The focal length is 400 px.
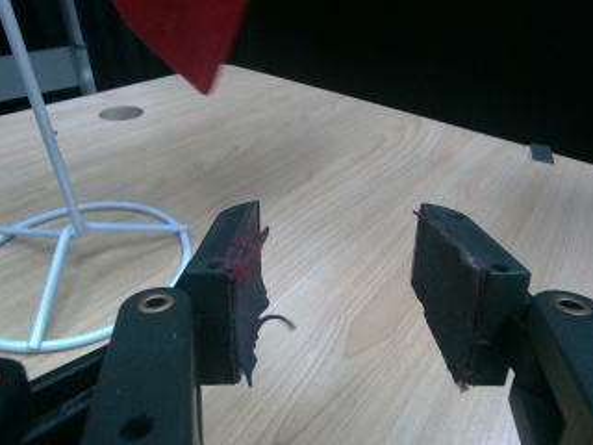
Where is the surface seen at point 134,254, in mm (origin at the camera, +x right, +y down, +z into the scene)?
(-108, 22, 268)

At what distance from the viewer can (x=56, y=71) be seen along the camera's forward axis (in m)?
1.58

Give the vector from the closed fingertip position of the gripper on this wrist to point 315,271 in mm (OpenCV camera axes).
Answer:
(2, 24, 149)

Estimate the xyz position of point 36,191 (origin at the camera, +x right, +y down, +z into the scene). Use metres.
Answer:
(-0.210, -0.025, 0.326)

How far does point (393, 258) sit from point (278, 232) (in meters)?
0.08

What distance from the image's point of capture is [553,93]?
102.0 centimetres

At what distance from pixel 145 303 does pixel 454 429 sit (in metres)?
0.17

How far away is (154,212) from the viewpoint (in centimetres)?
30.2

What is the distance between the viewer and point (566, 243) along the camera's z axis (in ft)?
0.98

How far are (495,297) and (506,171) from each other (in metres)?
0.37

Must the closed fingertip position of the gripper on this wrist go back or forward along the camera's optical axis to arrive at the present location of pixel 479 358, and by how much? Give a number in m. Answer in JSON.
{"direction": "back", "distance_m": 0.035}

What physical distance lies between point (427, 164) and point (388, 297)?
0.20m

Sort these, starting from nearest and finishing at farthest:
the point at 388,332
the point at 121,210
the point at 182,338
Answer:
the point at 182,338, the point at 388,332, the point at 121,210

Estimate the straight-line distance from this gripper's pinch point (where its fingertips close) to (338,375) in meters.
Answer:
0.11

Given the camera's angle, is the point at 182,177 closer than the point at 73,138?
Yes

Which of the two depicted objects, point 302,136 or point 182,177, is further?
point 302,136

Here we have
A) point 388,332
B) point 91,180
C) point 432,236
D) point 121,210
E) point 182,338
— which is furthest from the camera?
point 91,180

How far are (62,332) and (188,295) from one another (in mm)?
181

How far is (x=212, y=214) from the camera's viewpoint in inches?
12.25

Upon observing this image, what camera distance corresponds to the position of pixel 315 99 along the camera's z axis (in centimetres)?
55.3

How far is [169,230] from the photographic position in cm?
27.5

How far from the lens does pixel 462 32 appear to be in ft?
3.58

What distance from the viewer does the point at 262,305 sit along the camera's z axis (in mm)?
99

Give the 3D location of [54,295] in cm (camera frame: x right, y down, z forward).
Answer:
(-14.1, 4.3, 23.6)

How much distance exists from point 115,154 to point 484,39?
3.436ft

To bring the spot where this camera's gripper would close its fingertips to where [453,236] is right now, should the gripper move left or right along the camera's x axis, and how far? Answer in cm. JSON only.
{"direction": "right", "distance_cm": 2.3}

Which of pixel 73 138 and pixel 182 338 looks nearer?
pixel 182 338
